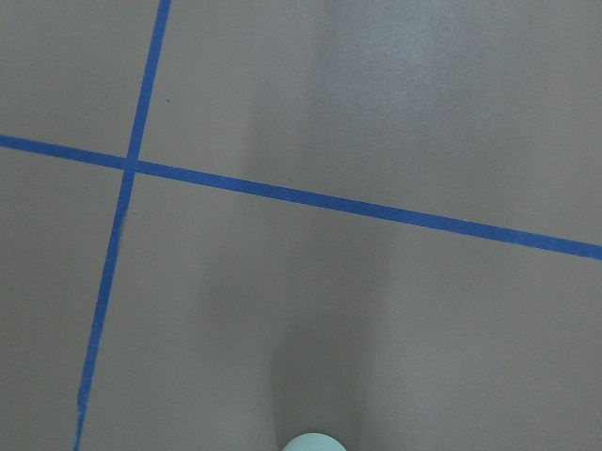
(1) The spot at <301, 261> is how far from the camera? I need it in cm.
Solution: I'd say 34.6 cm.
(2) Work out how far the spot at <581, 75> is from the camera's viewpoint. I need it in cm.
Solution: Depth: 32.6 cm.
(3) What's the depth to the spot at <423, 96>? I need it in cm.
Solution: I'd say 34.0 cm.
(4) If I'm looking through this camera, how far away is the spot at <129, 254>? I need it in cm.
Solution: I'd say 36.3 cm.
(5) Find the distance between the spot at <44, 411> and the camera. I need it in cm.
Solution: Around 36.6 cm.
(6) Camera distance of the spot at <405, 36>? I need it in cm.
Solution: It's roughly 34.4 cm from the lens.
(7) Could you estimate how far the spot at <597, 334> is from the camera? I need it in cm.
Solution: That's 31.7 cm.
